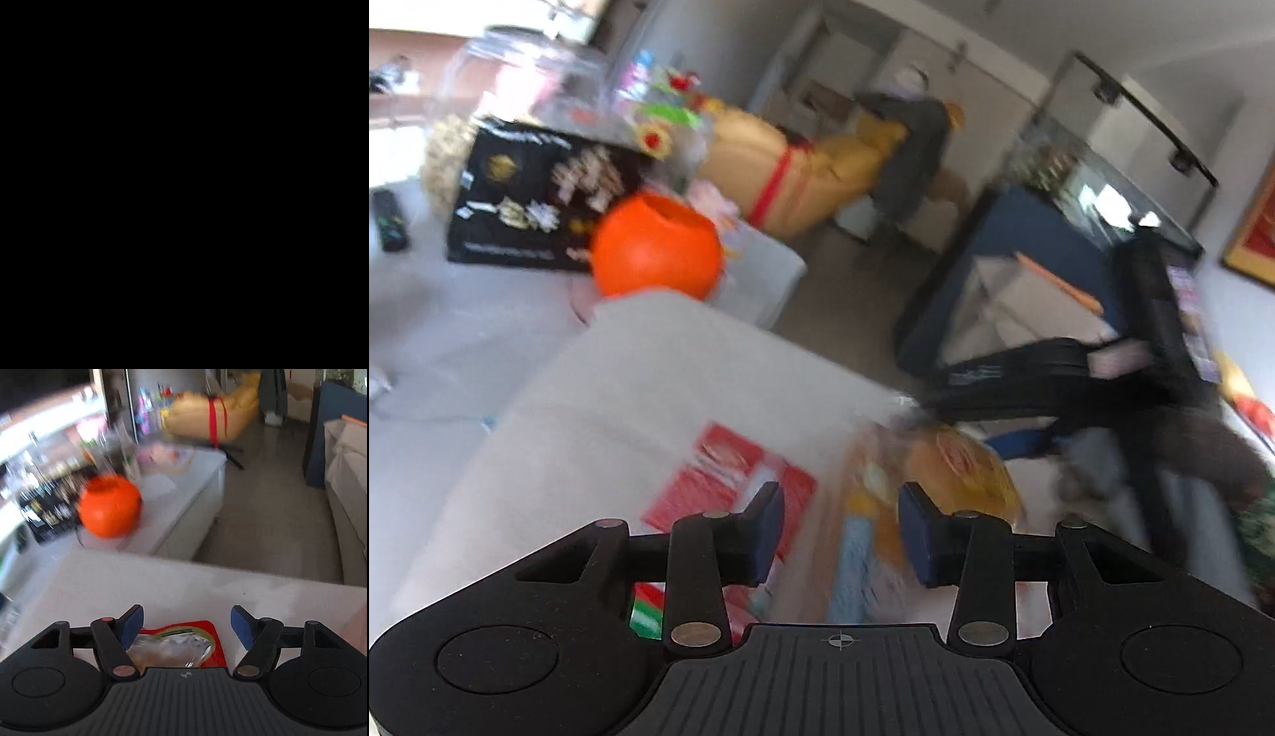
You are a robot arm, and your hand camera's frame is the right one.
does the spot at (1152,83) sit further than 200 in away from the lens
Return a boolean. false
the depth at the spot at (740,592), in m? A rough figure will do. 0.16 m
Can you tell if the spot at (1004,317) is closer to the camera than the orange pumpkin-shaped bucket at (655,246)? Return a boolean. false
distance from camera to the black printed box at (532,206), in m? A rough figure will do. 0.46 m
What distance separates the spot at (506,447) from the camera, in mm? 177 mm
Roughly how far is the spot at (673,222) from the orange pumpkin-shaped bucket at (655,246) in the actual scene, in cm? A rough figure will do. 3 cm
